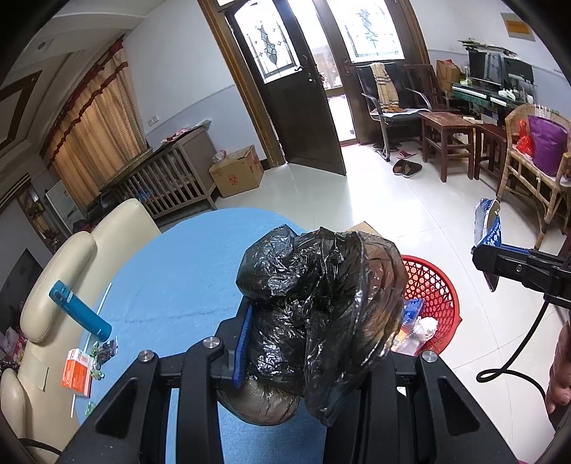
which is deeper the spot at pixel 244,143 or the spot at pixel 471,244 The spot at pixel 244,143
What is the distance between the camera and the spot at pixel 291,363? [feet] 0.3 ft
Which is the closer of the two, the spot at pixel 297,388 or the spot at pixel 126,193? The spot at pixel 297,388
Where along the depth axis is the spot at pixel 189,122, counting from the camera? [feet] 7.0 ft
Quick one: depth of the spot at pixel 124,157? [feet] 7.5 ft
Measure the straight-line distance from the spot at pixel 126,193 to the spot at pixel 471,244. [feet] 10.5 ft
